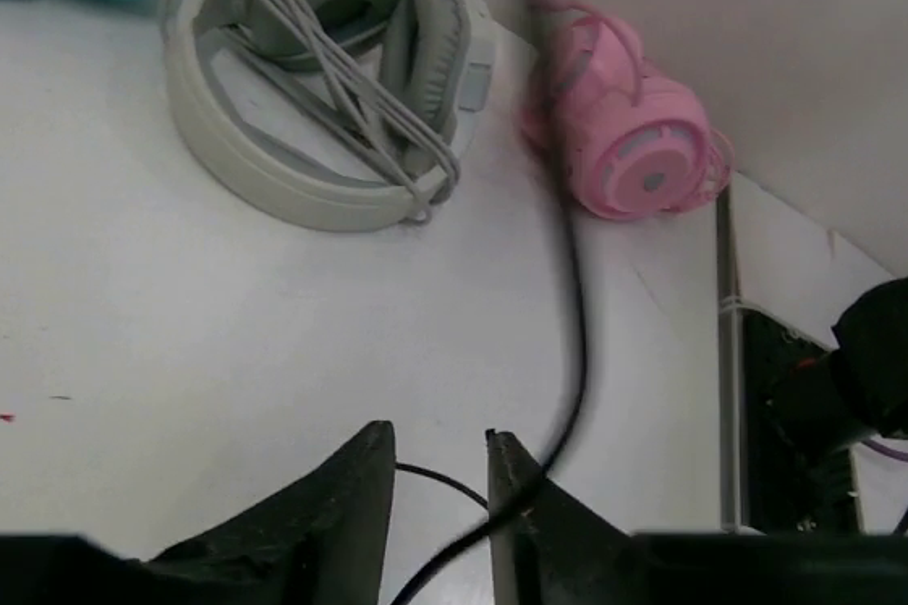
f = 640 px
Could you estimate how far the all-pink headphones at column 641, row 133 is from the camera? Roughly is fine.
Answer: 42 centimeters.
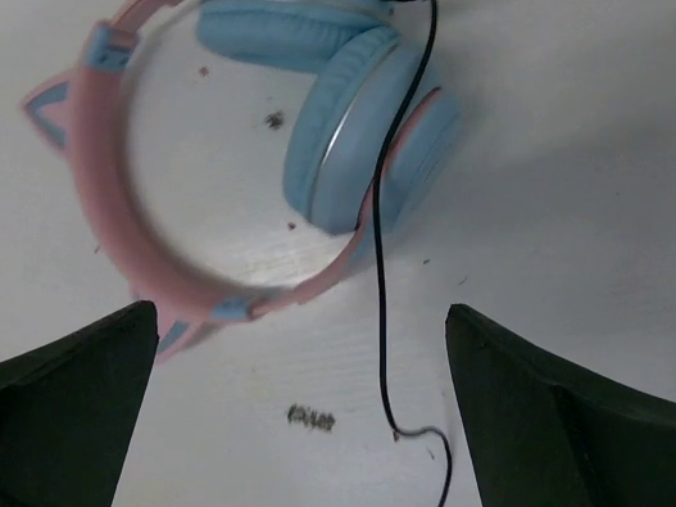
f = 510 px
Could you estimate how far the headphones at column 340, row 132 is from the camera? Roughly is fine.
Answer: 18 centimeters.
